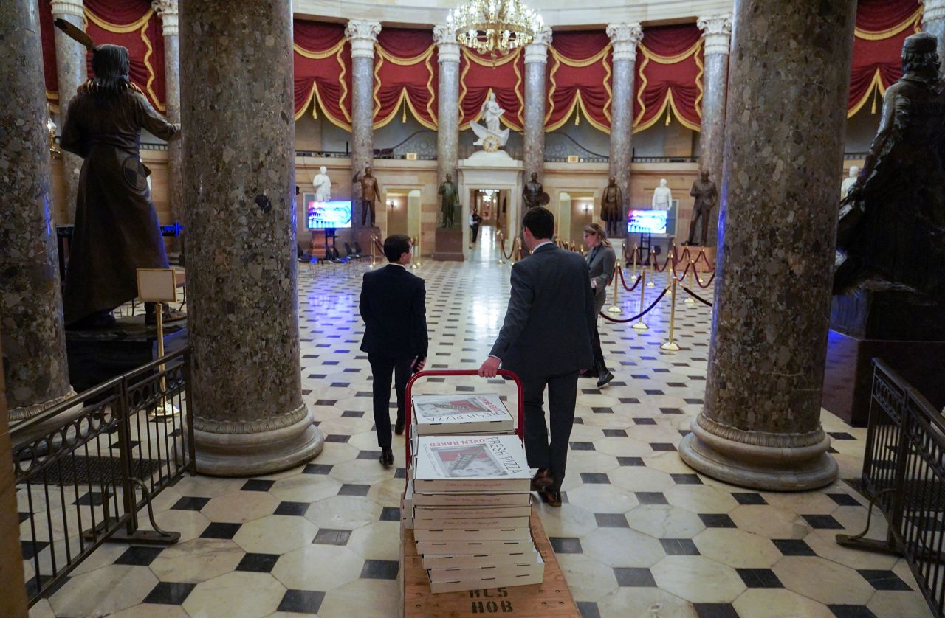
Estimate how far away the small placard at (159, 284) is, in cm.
525.4
